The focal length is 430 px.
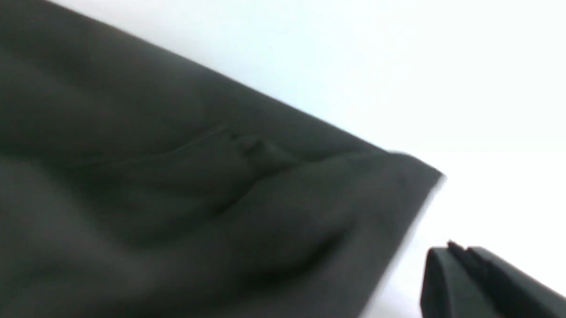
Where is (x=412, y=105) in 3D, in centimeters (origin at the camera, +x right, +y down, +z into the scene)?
(6.8, -2.8, 22.2)

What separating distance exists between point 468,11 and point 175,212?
0.184m

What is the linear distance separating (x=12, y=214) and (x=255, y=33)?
0.521 feet

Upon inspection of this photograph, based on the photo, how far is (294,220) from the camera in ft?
0.726

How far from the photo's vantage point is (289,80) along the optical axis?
224 millimetres

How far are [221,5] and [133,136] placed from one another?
0.082 meters

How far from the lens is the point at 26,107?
0.760 feet

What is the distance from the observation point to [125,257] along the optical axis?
0.743ft

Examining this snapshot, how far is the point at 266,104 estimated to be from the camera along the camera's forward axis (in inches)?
8.84

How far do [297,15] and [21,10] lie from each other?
143mm

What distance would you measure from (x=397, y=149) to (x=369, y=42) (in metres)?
0.057

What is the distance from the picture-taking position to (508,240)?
223mm

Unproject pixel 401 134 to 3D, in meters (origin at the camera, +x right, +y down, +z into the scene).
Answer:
(0.062, -0.013, 0.223)

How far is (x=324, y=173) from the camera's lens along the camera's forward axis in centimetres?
22.5

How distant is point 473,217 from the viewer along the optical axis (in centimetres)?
22.3

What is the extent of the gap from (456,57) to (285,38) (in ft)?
0.292

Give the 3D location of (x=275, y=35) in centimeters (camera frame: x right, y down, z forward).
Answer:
(-0.4, -6.4, 22.5)

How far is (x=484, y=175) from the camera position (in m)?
0.223
